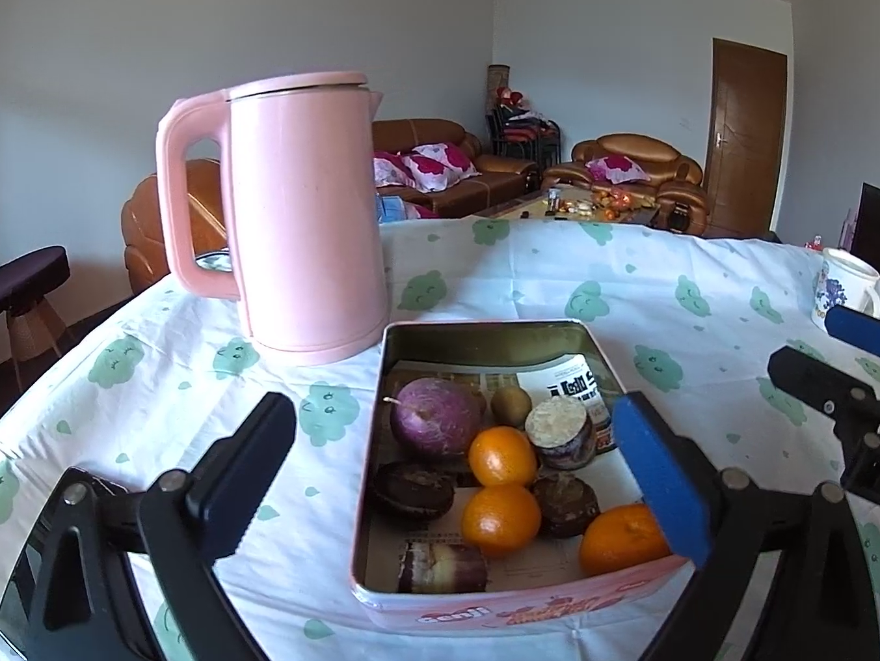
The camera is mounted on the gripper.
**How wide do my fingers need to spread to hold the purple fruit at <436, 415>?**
around 51 mm

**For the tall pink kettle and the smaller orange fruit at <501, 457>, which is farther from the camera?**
the tall pink kettle

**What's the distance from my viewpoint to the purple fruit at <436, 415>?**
around 202 mm

